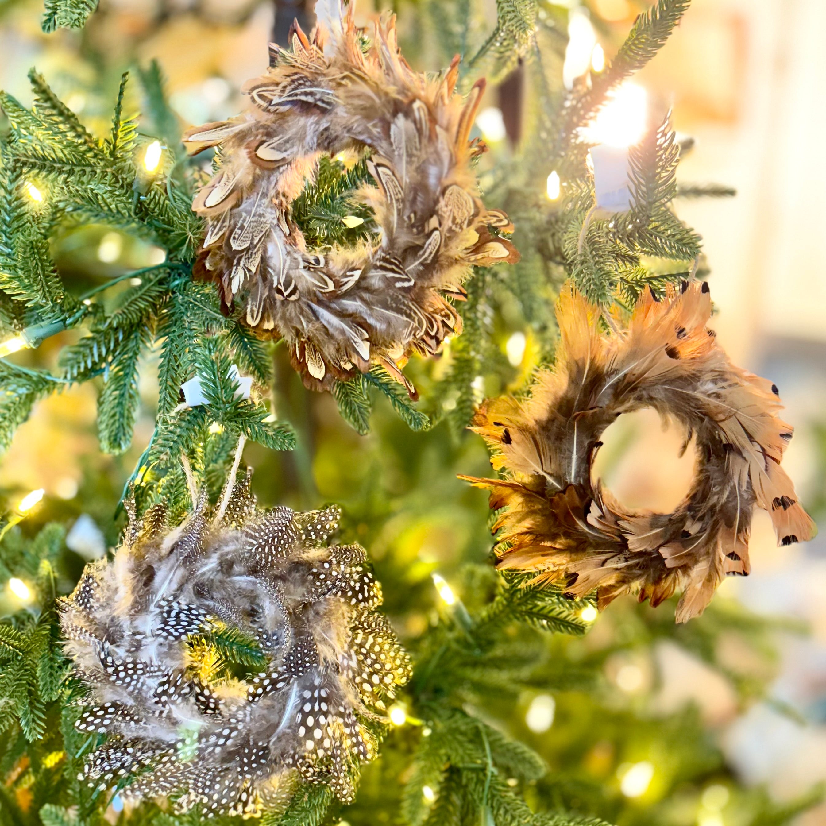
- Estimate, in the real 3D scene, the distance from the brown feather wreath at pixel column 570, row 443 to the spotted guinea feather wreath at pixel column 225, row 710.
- 15.6 centimetres
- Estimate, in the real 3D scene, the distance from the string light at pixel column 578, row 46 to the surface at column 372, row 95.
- 12.4 centimetres
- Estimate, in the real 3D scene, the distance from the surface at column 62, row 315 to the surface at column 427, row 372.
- 17.5 centimetres
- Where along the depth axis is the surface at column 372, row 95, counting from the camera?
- 34.2 centimetres
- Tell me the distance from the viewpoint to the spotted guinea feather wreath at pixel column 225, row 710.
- 37.6 centimetres
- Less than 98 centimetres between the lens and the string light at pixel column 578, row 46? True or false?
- True
